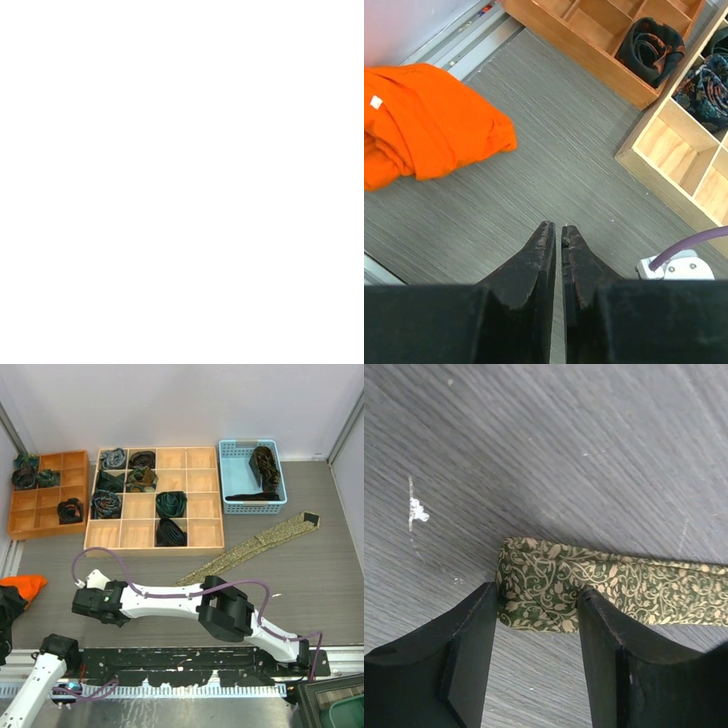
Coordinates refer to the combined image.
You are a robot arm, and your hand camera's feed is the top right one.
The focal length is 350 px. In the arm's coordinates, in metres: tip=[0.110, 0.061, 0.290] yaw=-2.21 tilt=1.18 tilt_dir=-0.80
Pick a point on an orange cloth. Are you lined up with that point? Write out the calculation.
Orange cloth: pixel (410, 119)
Going straight down, the gripper lands at: (475, 266)
Gap right in the picture ≈ -0.082 m
Gap up in the picture ≈ 0.142 m
Picture right, in the arm's axes = (cos(yaw), sin(yaw)) = (cos(-2.21), sin(-2.21)) = (-0.597, -0.803)
Picture up, in the arm's axes = (-sin(yaw), cos(yaw)) = (0.803, -0.597)
Move = gap right · picture right + gap up · picture up = -0.082 · (-0.597, -0.803) + 0.142 · (0.803, -0.597) = (0.163, -0.019) m
Goal = tip + move = (0.110, 0.061) + (0.163, -0.019) = (0.273, 0.042) m
Length of the move = √(0.163² + (-0.019)²) = 0.164 m
Lined up (within 0.02 m)? 0.164 ≥ 0.02, so no
